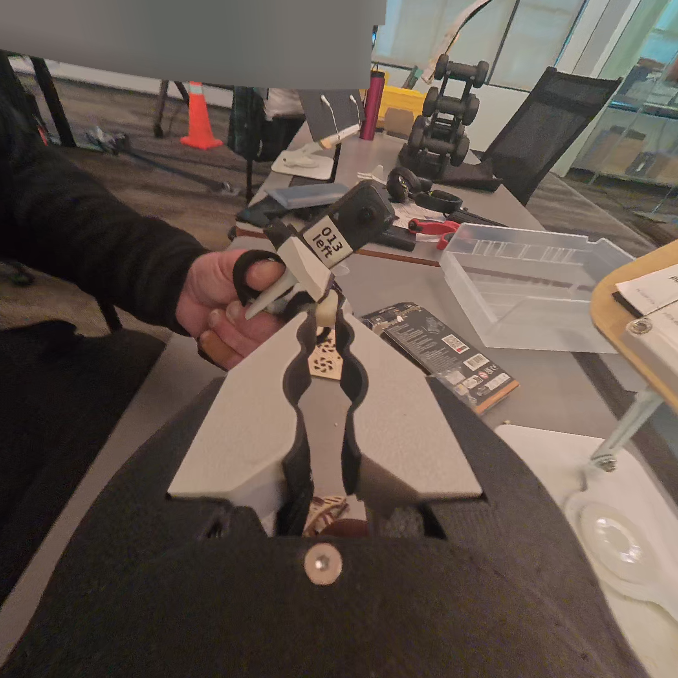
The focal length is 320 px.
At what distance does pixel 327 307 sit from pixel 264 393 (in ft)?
0.255

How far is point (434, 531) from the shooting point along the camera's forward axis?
2.37 inches

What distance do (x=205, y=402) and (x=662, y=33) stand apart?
5943 millimetres

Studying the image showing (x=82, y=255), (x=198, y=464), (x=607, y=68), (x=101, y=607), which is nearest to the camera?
(x=101, y=607)

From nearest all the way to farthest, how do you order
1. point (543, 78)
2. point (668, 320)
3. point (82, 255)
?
point (668, 320) → point (82, 255) → point (543, 78)

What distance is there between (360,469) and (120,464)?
29.9cm

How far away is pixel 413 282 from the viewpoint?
0.581 meters

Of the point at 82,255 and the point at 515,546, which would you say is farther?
the point at 82,255

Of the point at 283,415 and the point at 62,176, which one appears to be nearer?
the point at 283,415

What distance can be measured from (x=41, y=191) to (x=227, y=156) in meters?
3.338

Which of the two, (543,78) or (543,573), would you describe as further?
(543,78)

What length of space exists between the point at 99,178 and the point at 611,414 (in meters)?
3.087

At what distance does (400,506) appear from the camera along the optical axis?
6.6cm

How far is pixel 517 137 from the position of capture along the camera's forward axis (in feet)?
4.675

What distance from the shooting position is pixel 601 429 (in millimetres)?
397

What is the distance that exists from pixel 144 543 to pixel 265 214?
698 millimetres

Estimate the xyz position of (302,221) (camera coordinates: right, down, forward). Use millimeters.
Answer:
(-81, -255, 690)

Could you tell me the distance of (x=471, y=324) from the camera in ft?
1.685

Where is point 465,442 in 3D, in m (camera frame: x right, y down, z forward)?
(0.030, 0.024, 0.075)

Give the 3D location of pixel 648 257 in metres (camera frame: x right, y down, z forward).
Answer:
(0.262, -0.069, 0.280)

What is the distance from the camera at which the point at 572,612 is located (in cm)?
4.9

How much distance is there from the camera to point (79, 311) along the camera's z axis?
129.8cm

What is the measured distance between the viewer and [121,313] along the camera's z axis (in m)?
1.331
